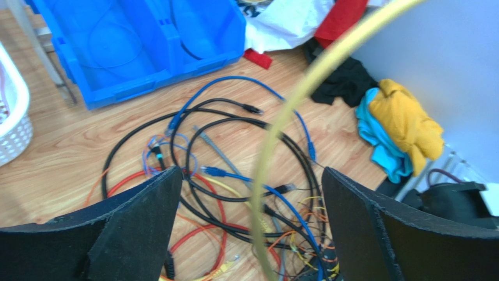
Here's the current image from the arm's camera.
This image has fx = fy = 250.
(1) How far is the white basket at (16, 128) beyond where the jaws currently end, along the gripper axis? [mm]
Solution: About 129 millimeters.
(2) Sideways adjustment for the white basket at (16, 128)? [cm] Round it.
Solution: Roughly 29 centimeters to the left.
